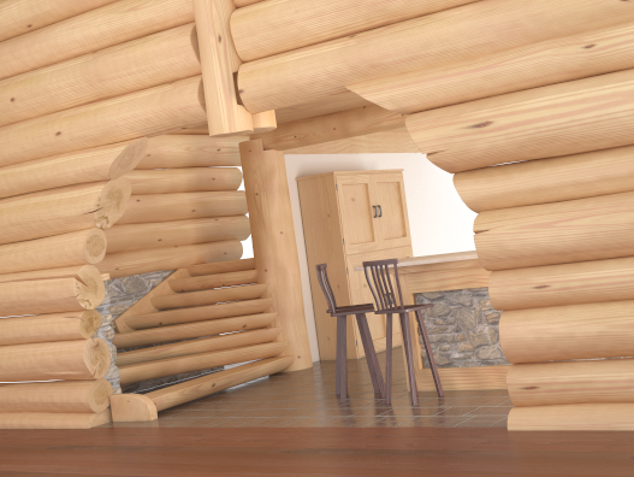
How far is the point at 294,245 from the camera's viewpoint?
13.4 metres

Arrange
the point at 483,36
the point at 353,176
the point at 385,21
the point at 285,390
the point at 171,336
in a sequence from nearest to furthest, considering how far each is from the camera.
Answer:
1. the point at 483,36
2. the point at 385,21
3. the point at 285,390
4. the point at 171,336
5. the point at 353,176

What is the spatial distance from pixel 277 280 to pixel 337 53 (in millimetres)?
5063

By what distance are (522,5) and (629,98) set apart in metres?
1.05

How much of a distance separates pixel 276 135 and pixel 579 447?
271 inches

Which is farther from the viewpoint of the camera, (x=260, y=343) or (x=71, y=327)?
(x=260, y=343)

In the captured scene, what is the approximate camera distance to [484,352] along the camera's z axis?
10.0 metres

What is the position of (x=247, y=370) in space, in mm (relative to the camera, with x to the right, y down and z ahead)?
(-805, 1516, 12232)

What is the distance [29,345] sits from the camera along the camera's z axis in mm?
11023

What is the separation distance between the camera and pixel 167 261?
532 inches

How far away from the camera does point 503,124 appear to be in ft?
25.8

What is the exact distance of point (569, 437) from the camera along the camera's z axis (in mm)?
7477

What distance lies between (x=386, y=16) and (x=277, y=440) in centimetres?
350

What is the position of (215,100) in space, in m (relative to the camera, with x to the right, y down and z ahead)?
(-0.88, -1.20, 9.26)

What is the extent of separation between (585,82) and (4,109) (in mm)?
6102

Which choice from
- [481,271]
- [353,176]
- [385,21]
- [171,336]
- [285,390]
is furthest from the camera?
[353,176]

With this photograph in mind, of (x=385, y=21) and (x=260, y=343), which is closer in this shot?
(x=385, y=21)

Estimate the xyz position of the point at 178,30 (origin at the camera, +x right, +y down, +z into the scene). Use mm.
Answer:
(-1251, -1875, 9598)

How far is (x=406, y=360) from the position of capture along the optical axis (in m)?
10.4

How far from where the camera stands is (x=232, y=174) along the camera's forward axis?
14824mm

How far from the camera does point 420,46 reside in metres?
8.26

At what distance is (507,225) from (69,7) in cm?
505

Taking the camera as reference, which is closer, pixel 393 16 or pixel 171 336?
pixel 393 16
